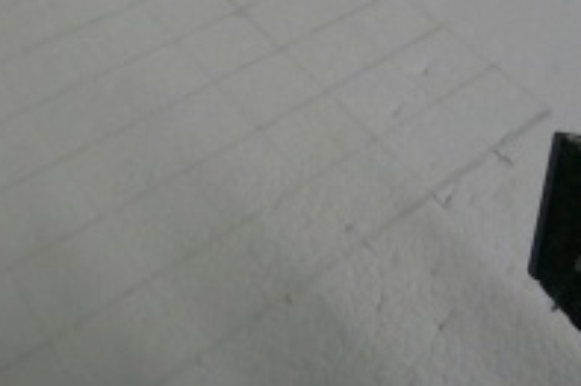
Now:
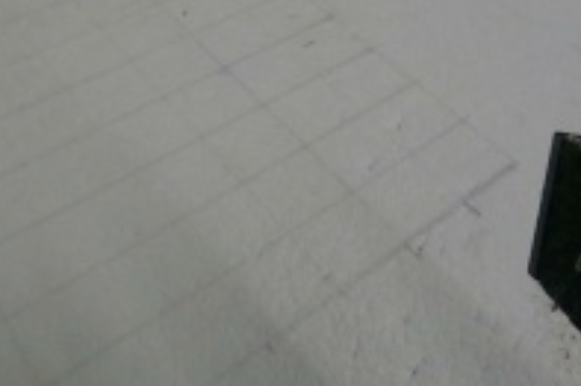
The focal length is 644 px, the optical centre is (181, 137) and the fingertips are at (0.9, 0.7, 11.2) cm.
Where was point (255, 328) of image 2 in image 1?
[273, 280]
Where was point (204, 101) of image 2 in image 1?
[219, 44]
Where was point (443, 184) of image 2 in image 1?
[473, 131]
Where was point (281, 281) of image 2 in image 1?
[301, 231]
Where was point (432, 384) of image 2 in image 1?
[460, 339]
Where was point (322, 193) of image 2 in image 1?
[344, 140]
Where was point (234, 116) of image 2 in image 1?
[250, 60]
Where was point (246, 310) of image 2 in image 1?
[264, 262]
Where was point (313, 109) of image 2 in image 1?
[335, 52]
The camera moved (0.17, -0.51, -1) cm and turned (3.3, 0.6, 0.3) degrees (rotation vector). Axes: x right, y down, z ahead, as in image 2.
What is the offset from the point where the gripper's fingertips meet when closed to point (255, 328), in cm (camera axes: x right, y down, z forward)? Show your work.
In image 1: (273, 280)
Lens distortion: small
With the camera's turn undone = (273, 280) rotated by (-3.3, -0.6, -0.3) degrees = (268, 319)
Disparity in x = 268 - 255 = 13 px
Pixels from centre = 268 - 181 = 87 px
Depth = (focal length × move right - pixels from centre × move ahead) / disparity = (644 × 0.17 - 87 × (-1)) / 13 = (109.48 - (-87)) / 13 = 196.48 / 13 = 15.1 cm
Right of the camera = (x - centre x) × depth / focal length = (255 - 181) × 15.1 / 644 = 1.7 cm
Down from the camera = (y - centre y) × depth / focal length = (328 - 137) × 15.1 / 644 = 4.5 cm
From the fingertips = (right, down, depth) - fingertips = (1.7, 4.5, 15.1) - (0.9, 0.7, 11.2) = (0.8, 3.8, 3.9) cm
Between the fingers? no
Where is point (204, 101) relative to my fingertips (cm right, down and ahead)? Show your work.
In image 1: (219, 44)
Lens distortion: small
With the camera's turn undone = (219, 44) rotated by (-3.3, -0.6, -0.3) degrees = (212, 81)
Disparity in y = 81 - 101 = -20 px
Pixels from centre = 81 - 137 = -56 px
Depth = (focal length × move down - pixels from centre × move ahead) / disparity = (644 × (-0.51) - (-56) × (-1)) / (-20) = (-328.44 - 56) / (-20) = -384.44 / (-20) = 19.2 cm
Right of the camera = (x - centre x) × depth / focal length = (204 - 181) × 19.2 / 644 = 0.7 cm
Down from the camera = (y - centre y) × depth / focal length = (101 - 137) × 19.2 / 644 = -1.1 cm
From the fingertips = (right, down, depth) - fingertips = (0.7, -1.1, 19.2) - (0.9, 0.7, 11.2) = (-0.2, -1.8, 8.0) cm
Between the fingers? no
